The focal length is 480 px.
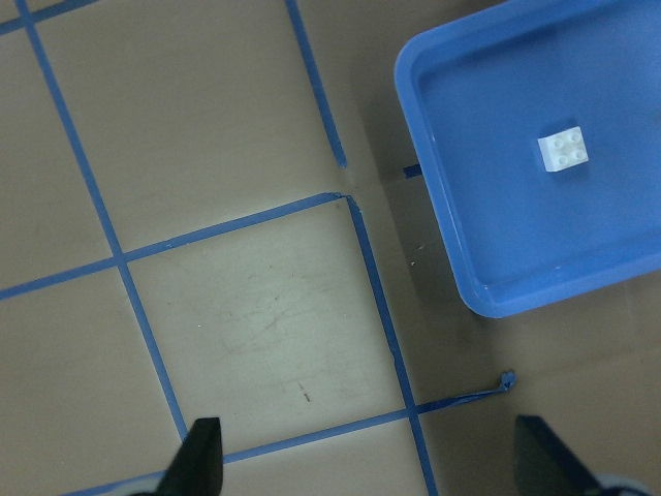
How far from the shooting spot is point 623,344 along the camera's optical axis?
0.486m

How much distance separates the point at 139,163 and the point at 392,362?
0.320m

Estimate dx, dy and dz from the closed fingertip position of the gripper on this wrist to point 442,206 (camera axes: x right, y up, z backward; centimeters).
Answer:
(8.7, 9.7, -27.5)

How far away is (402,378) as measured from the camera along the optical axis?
497 mm

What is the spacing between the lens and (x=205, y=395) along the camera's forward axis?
0.504 m

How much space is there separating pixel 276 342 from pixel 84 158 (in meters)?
0.261

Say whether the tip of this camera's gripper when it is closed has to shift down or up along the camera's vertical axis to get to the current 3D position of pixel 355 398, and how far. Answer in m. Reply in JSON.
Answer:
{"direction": "down", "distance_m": 0.098}

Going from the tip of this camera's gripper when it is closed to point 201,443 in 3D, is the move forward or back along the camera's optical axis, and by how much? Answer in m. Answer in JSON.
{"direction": "back", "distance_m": 0.033}

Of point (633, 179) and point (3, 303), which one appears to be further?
point (3, 303)

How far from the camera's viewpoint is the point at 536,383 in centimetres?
49.5

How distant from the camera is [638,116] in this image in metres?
0.447

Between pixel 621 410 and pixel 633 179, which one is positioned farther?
pixel 621 410

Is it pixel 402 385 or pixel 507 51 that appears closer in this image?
pixel 507 51

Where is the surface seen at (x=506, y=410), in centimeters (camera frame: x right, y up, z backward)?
(18.1, -16.8, -50.1)

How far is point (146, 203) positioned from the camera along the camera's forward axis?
18.53 inches

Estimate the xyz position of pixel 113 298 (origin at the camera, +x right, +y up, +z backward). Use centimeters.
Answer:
(-22.4, -4.9, -48.8)

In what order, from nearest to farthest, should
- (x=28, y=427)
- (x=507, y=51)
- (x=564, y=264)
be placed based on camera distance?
(x=507, y=51)
(x=564, y=264)
(x=28, y=427)

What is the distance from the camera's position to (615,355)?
0.488 metres

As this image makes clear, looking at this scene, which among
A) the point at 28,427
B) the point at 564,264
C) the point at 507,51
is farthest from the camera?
the point at 28,427

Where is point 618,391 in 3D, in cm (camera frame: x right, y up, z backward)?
(29.5, -14.6, -49.5)

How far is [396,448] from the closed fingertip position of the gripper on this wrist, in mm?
386

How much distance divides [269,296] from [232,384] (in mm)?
104

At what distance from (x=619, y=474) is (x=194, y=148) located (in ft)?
1.829

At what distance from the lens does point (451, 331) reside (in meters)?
0.487

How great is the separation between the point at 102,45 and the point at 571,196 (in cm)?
46.6

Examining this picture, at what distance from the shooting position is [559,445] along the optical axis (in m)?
0.124

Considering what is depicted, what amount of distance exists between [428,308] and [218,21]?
33.9cm
